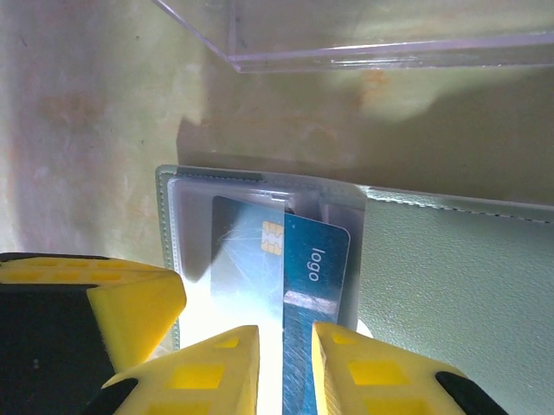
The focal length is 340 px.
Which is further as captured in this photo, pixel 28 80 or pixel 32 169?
pixel 32 169

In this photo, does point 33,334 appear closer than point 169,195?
Yes

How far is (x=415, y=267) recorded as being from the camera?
95 mm

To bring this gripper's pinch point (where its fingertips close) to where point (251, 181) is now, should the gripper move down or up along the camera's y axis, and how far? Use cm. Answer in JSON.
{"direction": "up", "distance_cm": 4.6}

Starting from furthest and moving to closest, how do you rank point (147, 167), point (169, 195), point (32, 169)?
point (32, 169)
point (147, 167)
point (169, 195)

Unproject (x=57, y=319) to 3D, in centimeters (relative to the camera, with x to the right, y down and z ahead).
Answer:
(-6.6, 3.3, 10.0)

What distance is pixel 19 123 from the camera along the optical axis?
0.250 m

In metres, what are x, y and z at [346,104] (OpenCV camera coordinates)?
(0.021, -0.032, 0.105)

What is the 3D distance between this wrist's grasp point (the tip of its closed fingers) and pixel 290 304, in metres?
0.026

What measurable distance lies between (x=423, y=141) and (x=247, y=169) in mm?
66

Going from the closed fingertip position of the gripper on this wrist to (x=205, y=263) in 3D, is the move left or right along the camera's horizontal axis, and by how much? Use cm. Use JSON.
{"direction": "left", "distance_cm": 3.2}

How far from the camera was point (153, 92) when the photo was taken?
15.6 centimetres

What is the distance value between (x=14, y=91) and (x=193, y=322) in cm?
22.6

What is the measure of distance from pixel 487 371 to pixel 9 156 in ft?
1.140

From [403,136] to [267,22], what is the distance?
6.0 cm

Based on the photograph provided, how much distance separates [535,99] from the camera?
78 millimetres

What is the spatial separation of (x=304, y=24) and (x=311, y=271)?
0.080 m

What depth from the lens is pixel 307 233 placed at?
0.358 ft

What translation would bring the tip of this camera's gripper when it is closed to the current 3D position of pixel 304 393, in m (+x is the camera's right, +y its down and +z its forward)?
(0.007, 0.033, 0.032)

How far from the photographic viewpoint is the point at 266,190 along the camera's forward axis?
11.5 centimetres

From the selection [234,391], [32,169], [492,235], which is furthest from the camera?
[32,169]

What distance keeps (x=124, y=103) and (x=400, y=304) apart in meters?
0.158

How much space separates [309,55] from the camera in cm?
10.8

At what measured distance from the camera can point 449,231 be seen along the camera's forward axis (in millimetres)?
88

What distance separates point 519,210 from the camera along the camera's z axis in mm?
80

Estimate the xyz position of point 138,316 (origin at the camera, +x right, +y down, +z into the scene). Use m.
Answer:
(-0.048, 0.037, 0.115)

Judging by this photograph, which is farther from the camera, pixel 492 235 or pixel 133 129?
pixel 133 129
